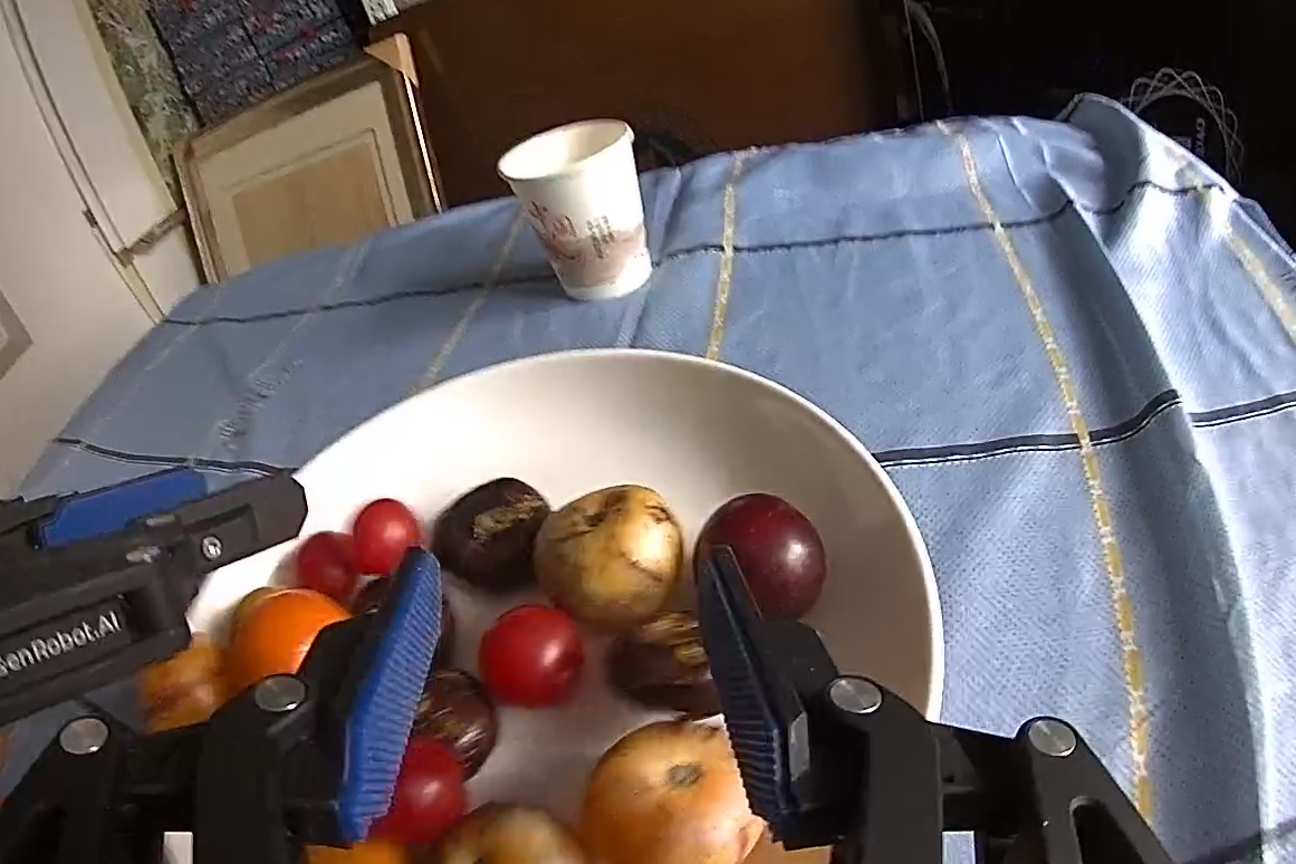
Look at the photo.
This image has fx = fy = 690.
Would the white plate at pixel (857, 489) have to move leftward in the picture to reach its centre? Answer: yes
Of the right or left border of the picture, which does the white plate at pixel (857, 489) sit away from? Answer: left
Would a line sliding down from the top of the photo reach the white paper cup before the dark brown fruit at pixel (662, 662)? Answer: yes
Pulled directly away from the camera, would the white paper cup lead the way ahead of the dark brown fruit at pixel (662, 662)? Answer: yes
